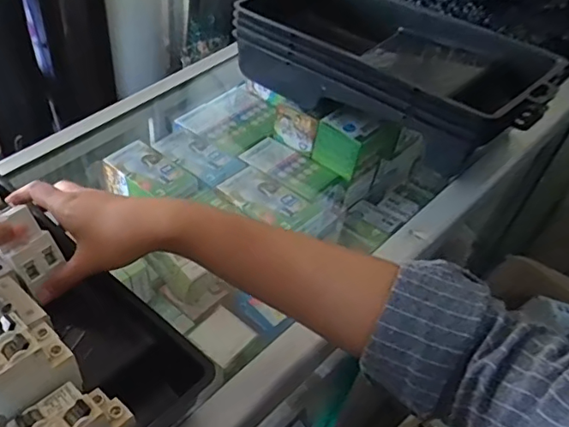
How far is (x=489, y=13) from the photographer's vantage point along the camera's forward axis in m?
0.843

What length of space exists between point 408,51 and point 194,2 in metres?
1.010

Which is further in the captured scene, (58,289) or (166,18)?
(166,18)

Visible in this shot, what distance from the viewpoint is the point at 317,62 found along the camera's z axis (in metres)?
0.615

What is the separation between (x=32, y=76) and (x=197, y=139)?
0.864m

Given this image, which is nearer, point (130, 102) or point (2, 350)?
point (2, 350)

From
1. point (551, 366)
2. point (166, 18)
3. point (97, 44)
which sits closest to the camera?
point (551, 366)

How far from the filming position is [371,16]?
730 millimetres

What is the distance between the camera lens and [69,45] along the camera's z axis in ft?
4.436

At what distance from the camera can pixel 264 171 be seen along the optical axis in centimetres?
68.1

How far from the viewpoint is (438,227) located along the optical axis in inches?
21.06

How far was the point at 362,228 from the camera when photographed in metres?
0.714

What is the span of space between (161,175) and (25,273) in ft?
1.023

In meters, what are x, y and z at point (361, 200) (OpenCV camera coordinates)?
(0.097, -0.015, 0.766)

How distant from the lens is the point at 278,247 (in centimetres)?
33.7

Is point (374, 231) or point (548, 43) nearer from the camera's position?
point (374, 231)

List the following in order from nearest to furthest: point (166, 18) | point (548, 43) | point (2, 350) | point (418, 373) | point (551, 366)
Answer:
point (2, 350), point (551, 366), point (418, 373), point (548, 43), point (166, 18)

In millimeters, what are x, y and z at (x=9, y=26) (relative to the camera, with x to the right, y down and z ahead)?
(-675, -463, 1223)

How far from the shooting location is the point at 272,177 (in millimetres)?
672

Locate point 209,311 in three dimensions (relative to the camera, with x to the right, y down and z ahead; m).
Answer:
(-0.086, 0.111, 0.581)

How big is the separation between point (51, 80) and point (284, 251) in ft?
4.438

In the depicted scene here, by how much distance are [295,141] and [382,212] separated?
0.151m

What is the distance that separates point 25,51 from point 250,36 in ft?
3.022
